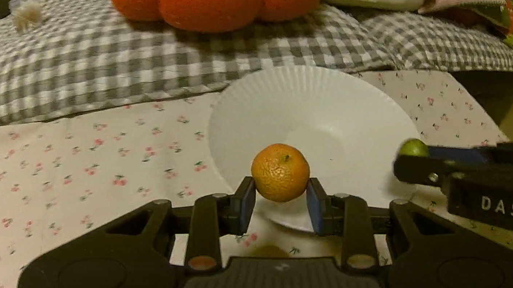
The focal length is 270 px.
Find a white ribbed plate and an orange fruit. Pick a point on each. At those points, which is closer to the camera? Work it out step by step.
White ribbed plate: at (348, 129), depth ~ 29.9 cm
Orange fruit: at (280, 170), depth ~ 14.1 cm
Compare the depths: 14.1 < 29.9
Closer: orange fruit
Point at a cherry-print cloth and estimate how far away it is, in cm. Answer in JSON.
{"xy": [66, 176], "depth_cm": 21.6}
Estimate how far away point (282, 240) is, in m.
0.21
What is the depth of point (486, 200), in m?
0.10
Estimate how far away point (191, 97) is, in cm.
32.0
